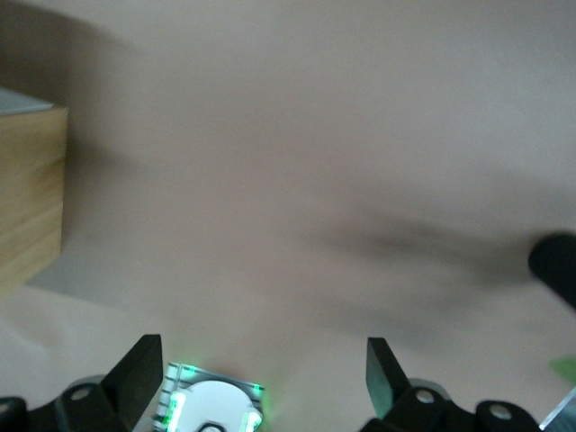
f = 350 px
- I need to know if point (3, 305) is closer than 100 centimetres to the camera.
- yes
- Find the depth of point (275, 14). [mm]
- approx. 447 millimetres
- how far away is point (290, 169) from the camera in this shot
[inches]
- approx. 20.6 inches
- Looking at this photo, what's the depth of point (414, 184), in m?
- approx. 0.525 metres
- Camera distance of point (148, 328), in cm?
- approx. 64.2 centimetres
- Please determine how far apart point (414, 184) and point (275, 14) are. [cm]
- approx. 30.6 centimetres
